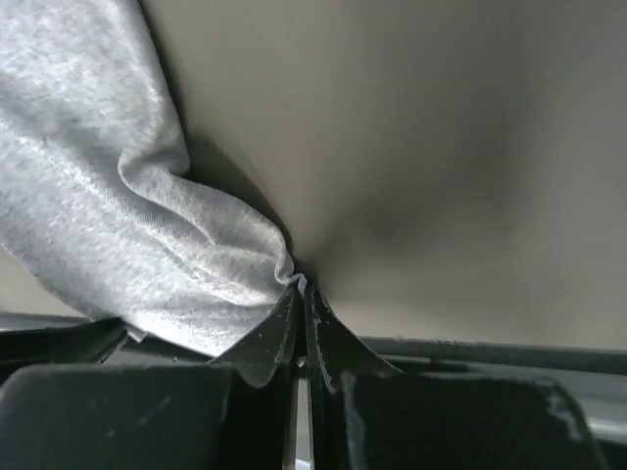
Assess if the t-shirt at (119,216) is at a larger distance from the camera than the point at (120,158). yes
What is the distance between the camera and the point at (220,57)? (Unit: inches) 3.7
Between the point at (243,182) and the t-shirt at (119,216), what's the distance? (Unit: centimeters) 6.4
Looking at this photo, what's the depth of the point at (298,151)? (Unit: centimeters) 10.4
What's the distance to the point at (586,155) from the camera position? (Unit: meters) 0.075
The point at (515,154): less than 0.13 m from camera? yes
